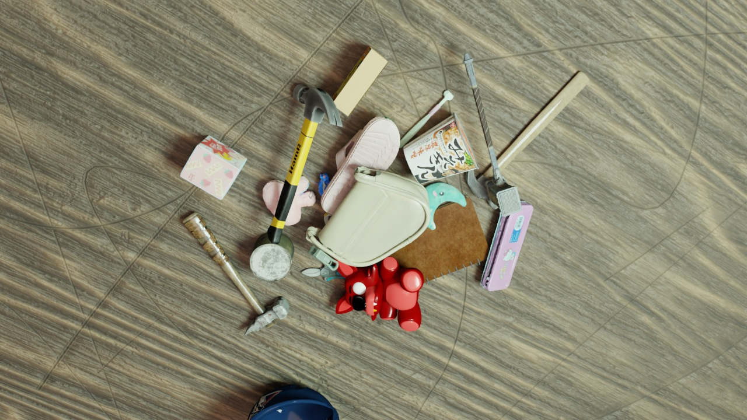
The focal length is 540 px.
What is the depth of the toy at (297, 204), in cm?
114.4
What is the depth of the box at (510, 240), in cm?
119.9
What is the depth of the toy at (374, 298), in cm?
117.3
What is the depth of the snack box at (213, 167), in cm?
108.8
